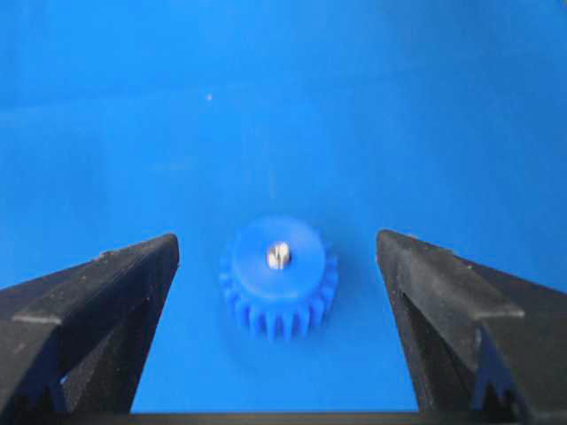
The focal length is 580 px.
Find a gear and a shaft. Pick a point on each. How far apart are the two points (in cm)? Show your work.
Gear: pixel (280, 282), depth ≈ 28.8 cm
Shaft: pixel (278, 254), depth ≈ 29.3 cm
Difference in the image plane ≈ 1.4 cm
Depth difference = 29.3 − 28.8 = 0.5 cm
Distance = √(difference in the image plane² + depth difference²) = √(1.4² + 0.5²) = 1.5 cm
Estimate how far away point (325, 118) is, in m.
0.39
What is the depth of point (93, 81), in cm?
40.5
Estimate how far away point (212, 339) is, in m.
0.32
